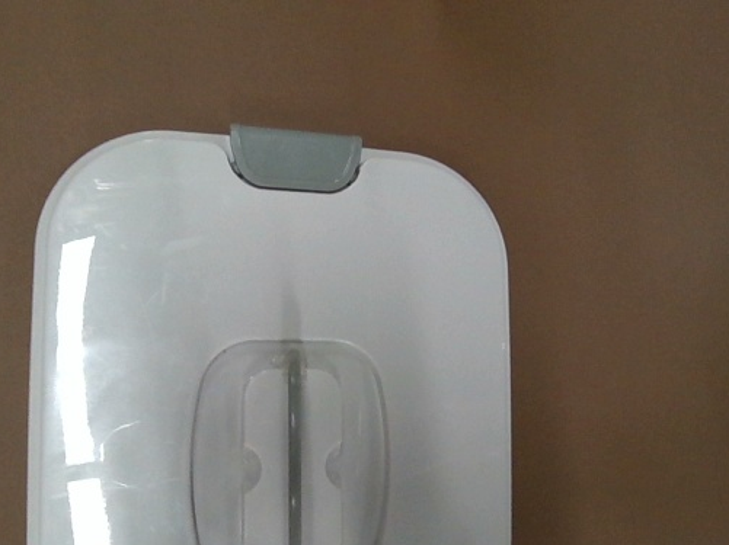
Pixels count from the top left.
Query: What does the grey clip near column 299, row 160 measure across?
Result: 0.028 m
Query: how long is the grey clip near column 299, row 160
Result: 0.061 m
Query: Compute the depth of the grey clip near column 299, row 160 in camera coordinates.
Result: 0.274 m
